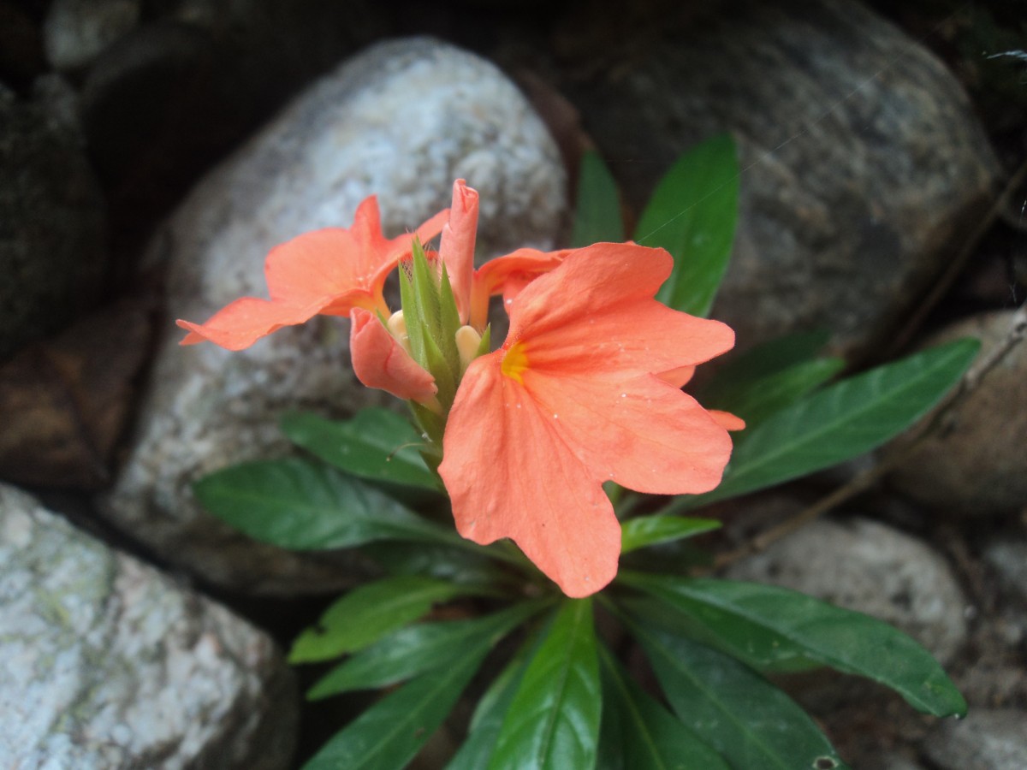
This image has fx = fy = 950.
### In this picture, how far from the camera is the orange petal located at (525, 482)?
0.127 metres.

### how wide the orange flower located at (584, 412) is?
0.044 metres.

### length the orange petal located at (525, 482) please
0.032 metres.

### Please report the distance between the lens and the gray rock located at (276, 204).
0.232 metres.

### Which one is closer up, the orange flower located at (584, 412) or the green leaf located at (806, 635)?
The orange flower.

